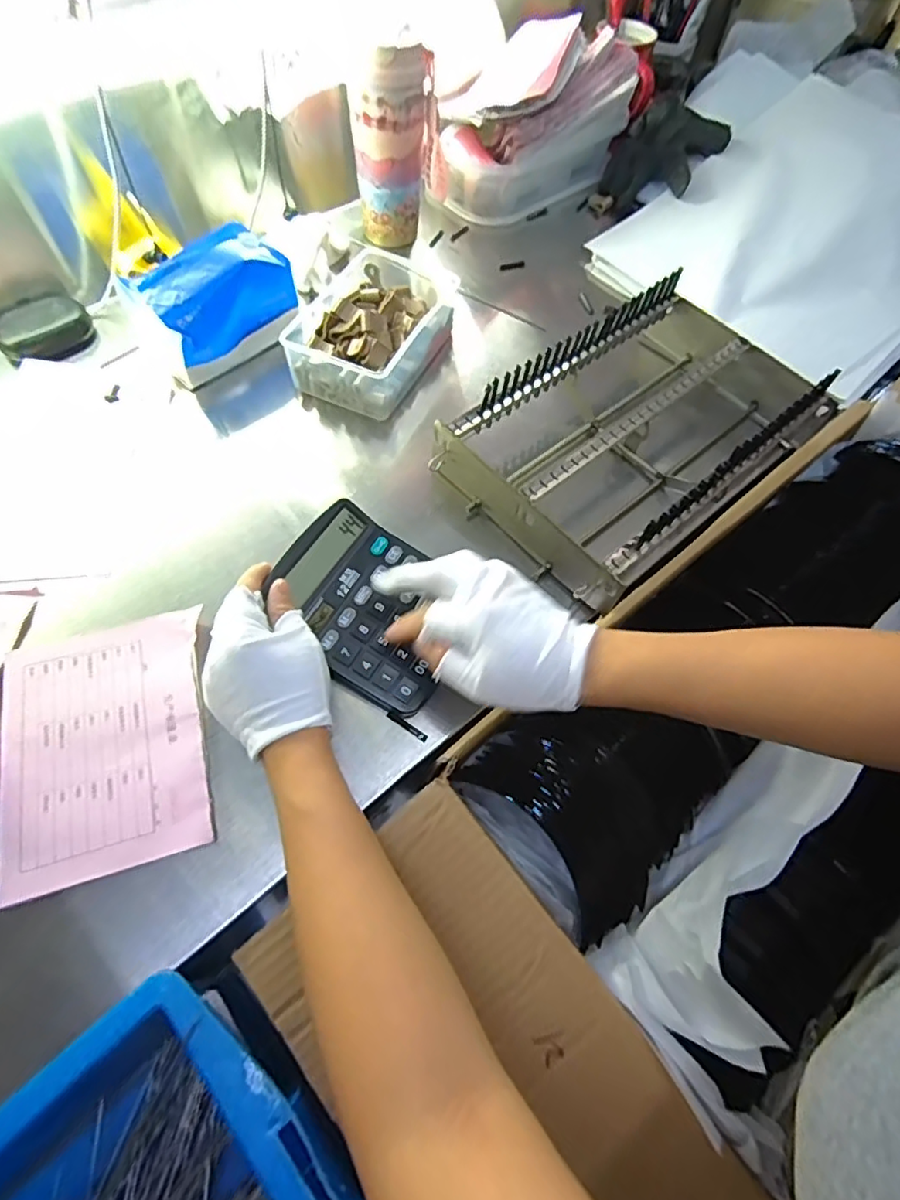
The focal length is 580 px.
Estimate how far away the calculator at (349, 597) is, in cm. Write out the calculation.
Opposite edges: (272, 568), (436, 686)
True size ≈ 15.2 cm
Size in the image = √((436 - 272)² + (686 - 568)²) = 202 px
Distance = focal length · true size / size in the image = 580 · 15.2 / 202 = 43.6 cm
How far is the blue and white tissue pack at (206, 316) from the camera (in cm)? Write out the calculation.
Opposite edges: (145, 342), (290, 264)
True size ≈ 16.2 cm
Size in the image = √((290 - 145)² + (342 - 264)²) = 165 px
Distance = focal length · true size / size in the image = 580 · 16.2 / 165 = 56.9 cm
